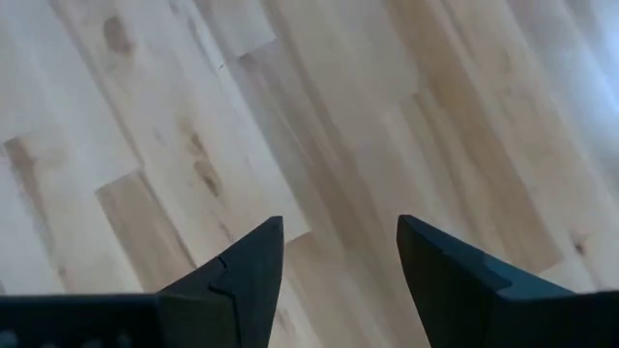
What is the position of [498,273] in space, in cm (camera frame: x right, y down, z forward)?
(3.8, 2.1, 6.6)

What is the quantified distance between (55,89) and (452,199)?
31.5cm

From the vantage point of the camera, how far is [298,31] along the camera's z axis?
244 mm

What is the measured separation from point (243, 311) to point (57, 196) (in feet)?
0.807

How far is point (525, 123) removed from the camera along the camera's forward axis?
0.248 meters

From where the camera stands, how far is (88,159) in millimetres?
234

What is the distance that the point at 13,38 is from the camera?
0.236 metres

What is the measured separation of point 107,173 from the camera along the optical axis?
0.234 meters

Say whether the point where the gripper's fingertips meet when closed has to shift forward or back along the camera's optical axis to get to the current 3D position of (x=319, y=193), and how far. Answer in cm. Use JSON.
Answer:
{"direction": "forward", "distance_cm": 13.0}

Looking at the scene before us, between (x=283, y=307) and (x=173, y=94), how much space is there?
0.183 meters

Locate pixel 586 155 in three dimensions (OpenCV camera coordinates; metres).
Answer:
(0.216, -0.015, 0.248)

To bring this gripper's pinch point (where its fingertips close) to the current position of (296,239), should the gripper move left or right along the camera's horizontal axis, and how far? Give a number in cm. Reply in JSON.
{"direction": "left", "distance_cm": 2.6}

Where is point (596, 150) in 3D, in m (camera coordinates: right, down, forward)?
(0.224, -0.019, 0.249)

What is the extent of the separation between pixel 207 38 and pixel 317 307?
0.223 m

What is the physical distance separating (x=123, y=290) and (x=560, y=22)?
40.1cm

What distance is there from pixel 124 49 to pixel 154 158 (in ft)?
0.286

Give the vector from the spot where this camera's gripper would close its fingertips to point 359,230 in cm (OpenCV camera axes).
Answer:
(2.2, 2.5, 13.0)

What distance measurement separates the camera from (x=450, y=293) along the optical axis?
0.073m

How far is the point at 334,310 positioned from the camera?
23.7 cm

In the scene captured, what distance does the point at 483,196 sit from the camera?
9.61 inches

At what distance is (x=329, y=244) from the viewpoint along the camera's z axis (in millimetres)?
238

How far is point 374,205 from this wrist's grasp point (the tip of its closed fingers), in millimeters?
136
